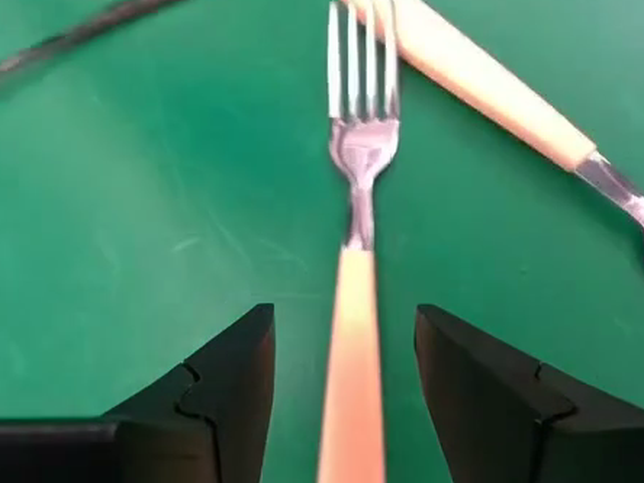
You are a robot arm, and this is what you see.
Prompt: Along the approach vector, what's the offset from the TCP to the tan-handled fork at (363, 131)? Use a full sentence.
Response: The tan-handled fork at (363, 131) lies ahead of the gripper tips, along the gripper axis, by 0.063 m.

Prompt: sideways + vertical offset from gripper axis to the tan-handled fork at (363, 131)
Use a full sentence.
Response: Aligning the claw with the tan-handled fork at (363, 131) in the gripper frame takes 0.010 m right and 0.037 m up.

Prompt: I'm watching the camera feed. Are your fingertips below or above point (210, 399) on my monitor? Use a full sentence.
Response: In the image, the fingertips are above point (210, 399).

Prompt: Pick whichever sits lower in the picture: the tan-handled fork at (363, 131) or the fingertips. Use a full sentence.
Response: In the picture, the fingertips appear lower than the tan-handled fork at (363, 131).

